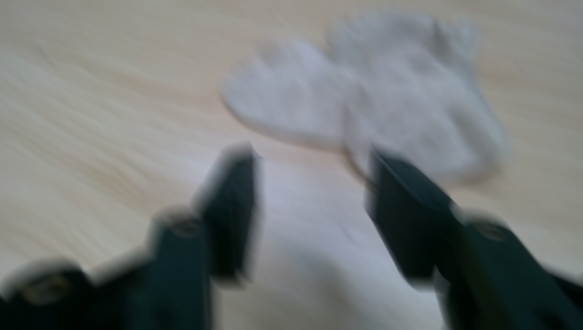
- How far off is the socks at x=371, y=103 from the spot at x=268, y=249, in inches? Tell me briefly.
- Around 3.6 inches, point to point.
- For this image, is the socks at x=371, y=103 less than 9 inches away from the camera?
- Yes.
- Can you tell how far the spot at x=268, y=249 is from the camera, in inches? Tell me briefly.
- Looks like 5.3 inches.
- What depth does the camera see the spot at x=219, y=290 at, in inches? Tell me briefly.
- About 4.9 inches from the camera.
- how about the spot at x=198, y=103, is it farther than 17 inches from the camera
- No.
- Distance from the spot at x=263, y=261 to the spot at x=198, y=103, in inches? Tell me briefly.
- I get 4.2 inches.
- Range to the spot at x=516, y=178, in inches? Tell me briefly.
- Estimated at 6.3 inches.
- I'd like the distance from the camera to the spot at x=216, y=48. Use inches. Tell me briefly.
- It's 8.5 inches away.
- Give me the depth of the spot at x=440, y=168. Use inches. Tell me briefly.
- About 6.0 inches.
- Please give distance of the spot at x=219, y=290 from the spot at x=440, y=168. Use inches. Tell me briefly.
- Approximately 4.8 inches.
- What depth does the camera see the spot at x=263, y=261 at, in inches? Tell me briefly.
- It's 5.2 inches away.
